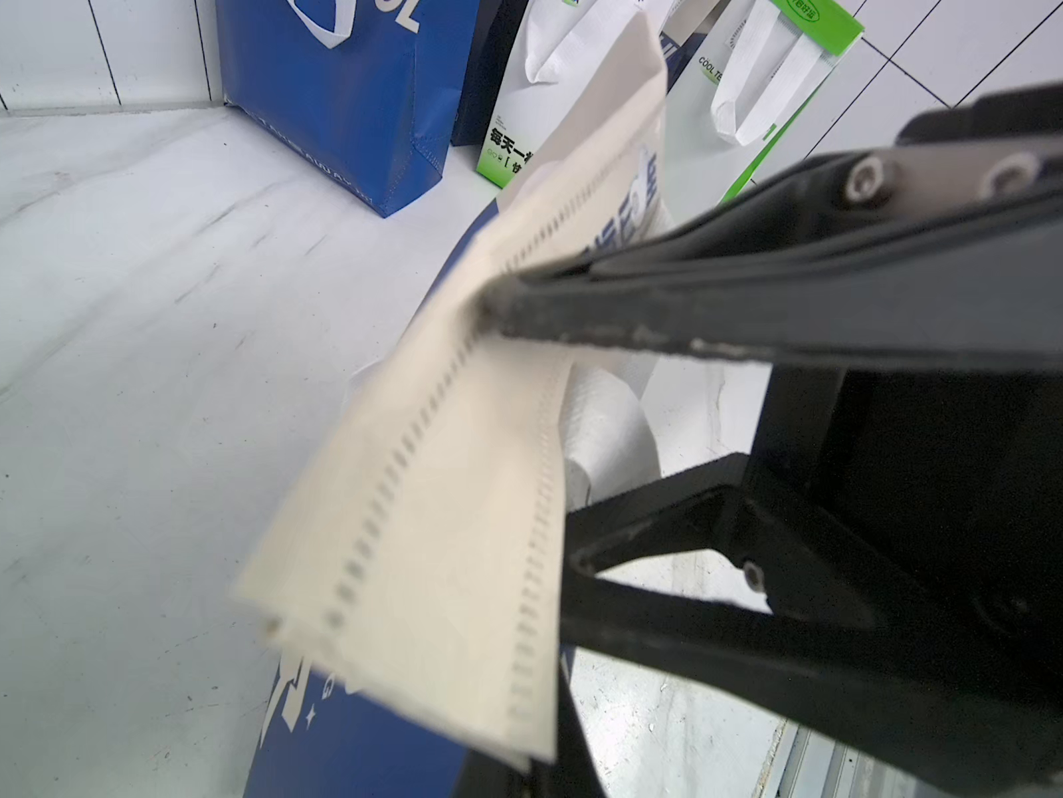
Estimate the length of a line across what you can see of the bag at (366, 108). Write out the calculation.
Real size ≈ 19.8 cm
Endpoints: (242, 108), (456, 108)
Size in the image = 456 − 242 = 214 px
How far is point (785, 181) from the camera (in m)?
0.073
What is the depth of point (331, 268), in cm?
37.6
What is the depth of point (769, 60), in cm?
42.9
